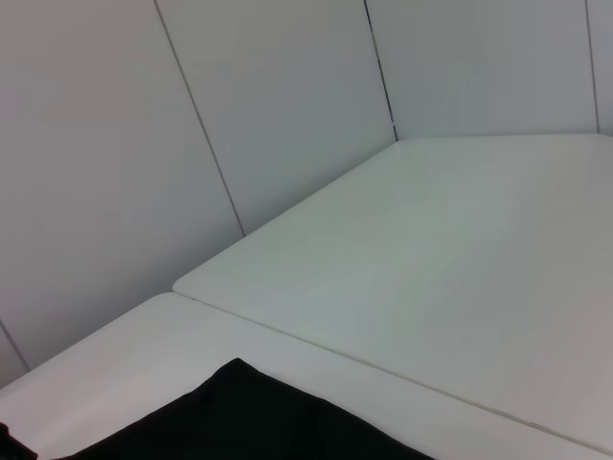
The image puts the surface at (x=22, y=401) at a depth of 701 mm.
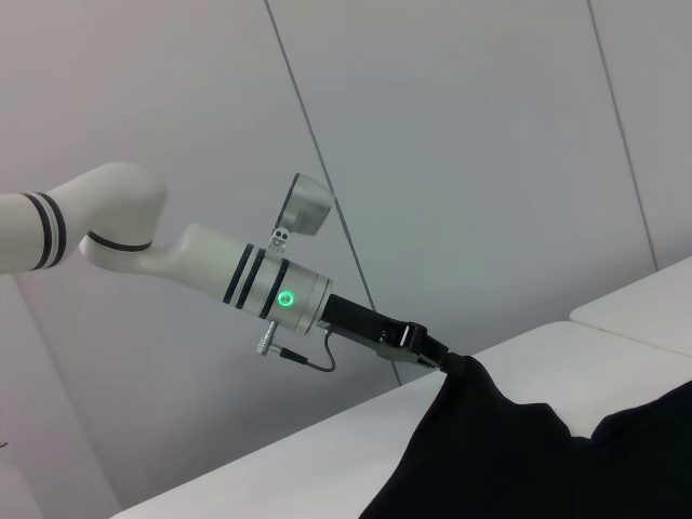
The image puts the surface at (x=241, y=454) at a depth of 852 mm.
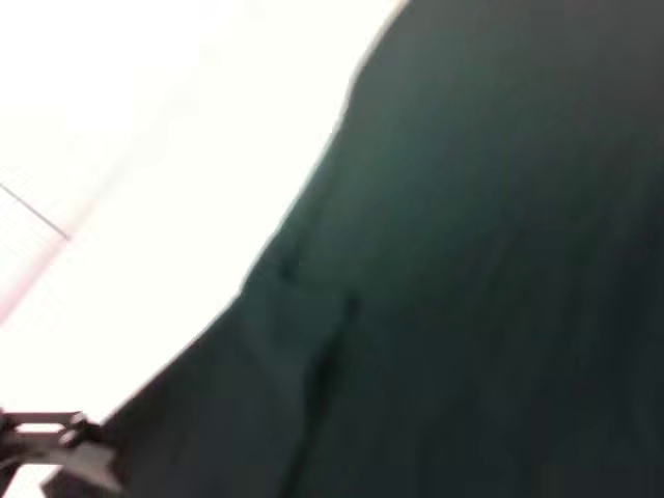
The image puts the surface at (x=457, y=43) at a depth of 494 mm.
